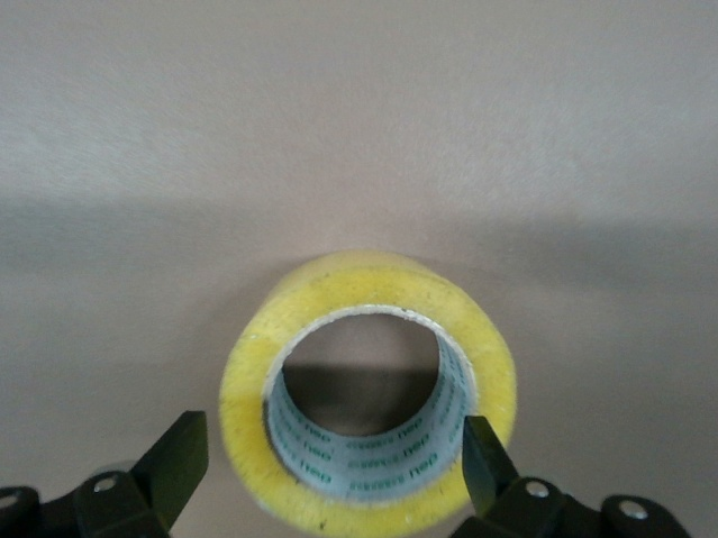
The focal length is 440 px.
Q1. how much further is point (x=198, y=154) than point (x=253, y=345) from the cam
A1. By about 3.4 centimeters.

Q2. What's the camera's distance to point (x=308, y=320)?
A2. It's roughly 14.8 centimeters from the lens.

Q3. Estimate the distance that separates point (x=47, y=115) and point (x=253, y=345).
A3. About 13.0 centimeters apart.

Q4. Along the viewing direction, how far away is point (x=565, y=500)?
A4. It's roughly 10.1 centimeters from the lens.

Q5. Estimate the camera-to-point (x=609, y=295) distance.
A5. I'd estimate 20.4 centimeters.

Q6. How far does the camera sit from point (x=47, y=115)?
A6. It's roughly 17.8 centimeters from the lens.

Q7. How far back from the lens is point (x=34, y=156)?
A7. Somewhere near 18.0 centimeters.

